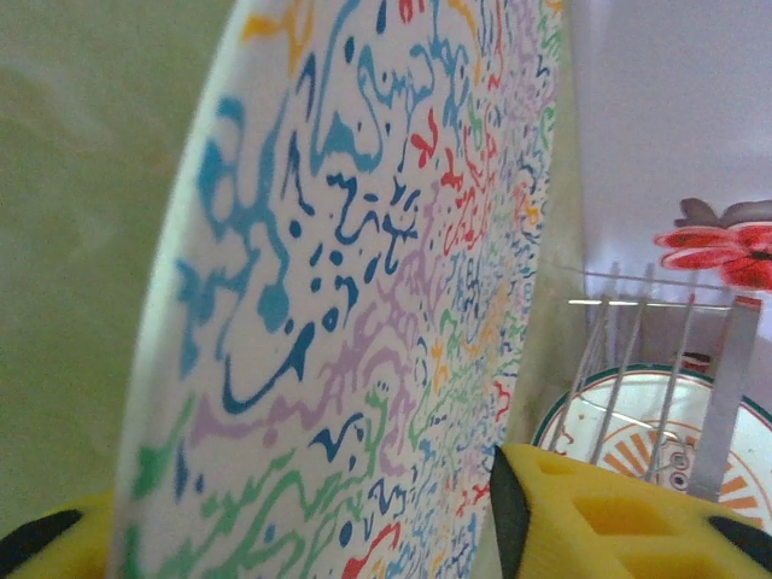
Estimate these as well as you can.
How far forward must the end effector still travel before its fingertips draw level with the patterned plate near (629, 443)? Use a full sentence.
The axial distance from the jaws to the patterned plate near (629, 443) is 15.9 centimeters.
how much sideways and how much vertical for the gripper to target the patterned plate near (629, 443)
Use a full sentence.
To point right at the patterned plate near (629, 443), I need to shift 15.8 centimeters right and 17.1 centimeters down.
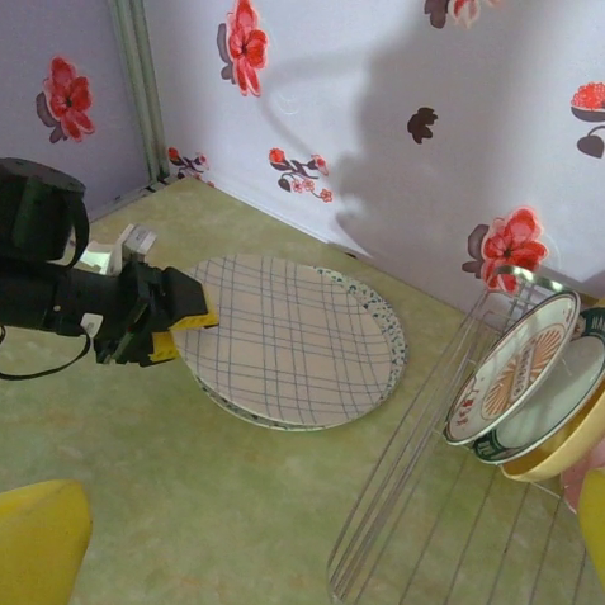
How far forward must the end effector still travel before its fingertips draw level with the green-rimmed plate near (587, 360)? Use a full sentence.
The axial distance from the jaws to the green-rimmed plate near (587, 360) is 29.8 centimeters.
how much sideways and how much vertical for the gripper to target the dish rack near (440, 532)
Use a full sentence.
To point right at the dish rack, I need to shift 10.4 centimeters right and 30.3 centimeters down.
